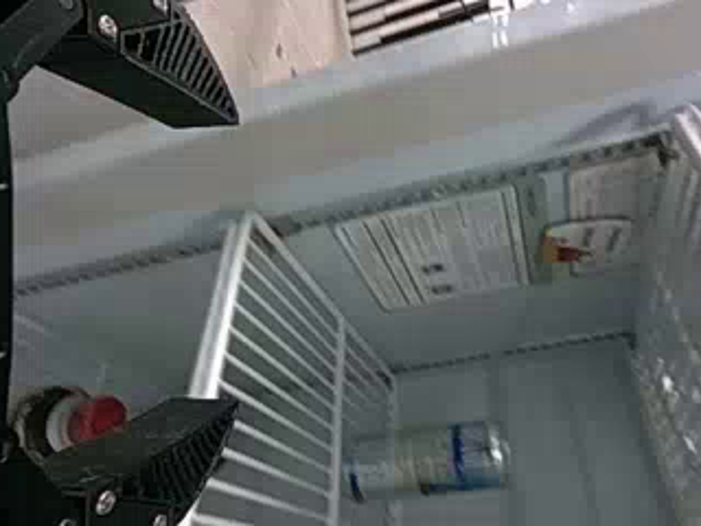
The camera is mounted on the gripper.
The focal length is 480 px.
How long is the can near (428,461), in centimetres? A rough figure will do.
13 centimetres
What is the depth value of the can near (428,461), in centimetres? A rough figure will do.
36 centimetres
